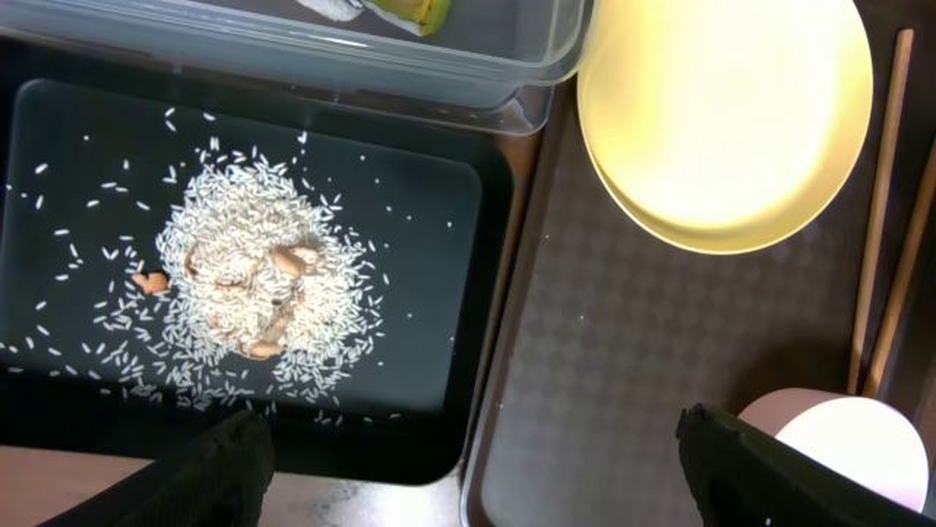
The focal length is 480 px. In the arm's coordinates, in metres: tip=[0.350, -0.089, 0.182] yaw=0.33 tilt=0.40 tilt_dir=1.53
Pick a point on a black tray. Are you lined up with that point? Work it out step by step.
Black tray: at (76, 95)
Spot straight below the gripper: (420, 295)
Error right in the picture ≈ -0.179 m
Error up in the picture ≈ 0.107 m
Picture right, in the arm's axes = (cos(yaw), sin(yaw)) = (cos(0.33), sin(0.33)) = (0.946, 0.324)
Picture up, in the arm's axes = (-sin(yaw), cos(yaw)) = (-0.324, 0.946)
Move = error right * picture right + error up * picture up = -0.179 * (0.946, 0.324) + 0.107 * (-0.324, 0.946) = (-0.204, 0.043) m
Target = tip + move = (0.350, -0.089) + (-0.204, 0.043) = (0.146, -0.046) m
Distance to move = sqrt((-0.204)^2 + 0.043^2) = 0.208 m
Lined up (within 0.02 m)? 0.208 >= 0.02, so no
